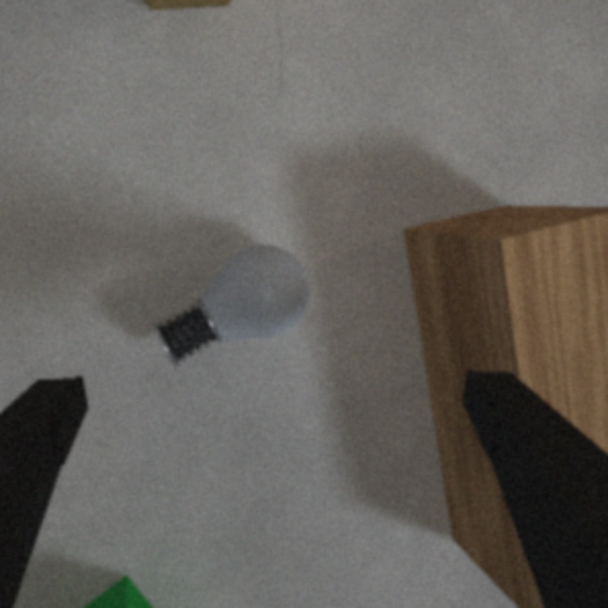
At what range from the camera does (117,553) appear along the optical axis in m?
0.144

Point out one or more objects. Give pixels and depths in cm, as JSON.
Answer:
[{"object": "block", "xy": [537, 328], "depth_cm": 12.0}, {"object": "bulb", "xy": [240, 304], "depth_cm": 12.2}]

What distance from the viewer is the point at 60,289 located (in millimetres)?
128

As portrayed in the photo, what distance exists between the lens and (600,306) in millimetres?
124

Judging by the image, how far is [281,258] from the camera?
4.90 inches

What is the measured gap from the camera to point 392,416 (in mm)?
161

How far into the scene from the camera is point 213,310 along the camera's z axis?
0.403ft

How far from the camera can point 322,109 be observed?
0.139 meters

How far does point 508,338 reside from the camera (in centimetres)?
12.0
